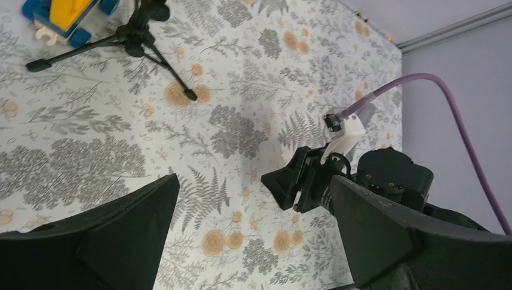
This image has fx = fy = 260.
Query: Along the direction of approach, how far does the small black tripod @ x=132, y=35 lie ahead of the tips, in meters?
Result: 0.214 meters in the pointing direction.
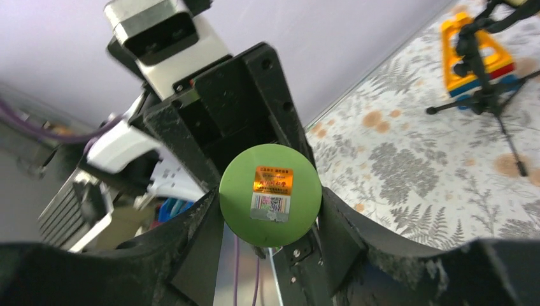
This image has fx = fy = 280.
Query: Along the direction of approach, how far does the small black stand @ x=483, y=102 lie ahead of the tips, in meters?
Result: 0.252 meters in the pointing direction.
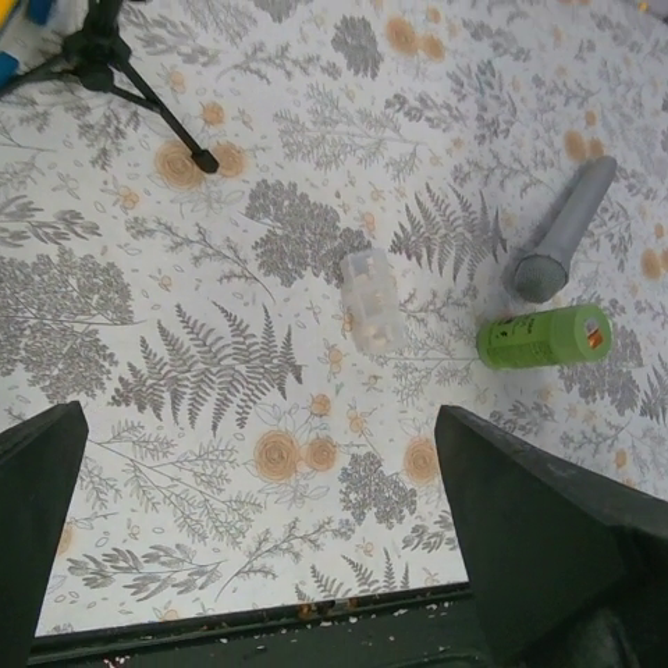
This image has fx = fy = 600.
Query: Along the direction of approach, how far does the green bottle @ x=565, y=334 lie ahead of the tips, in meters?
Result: 0.243 meters in the pointing direction.
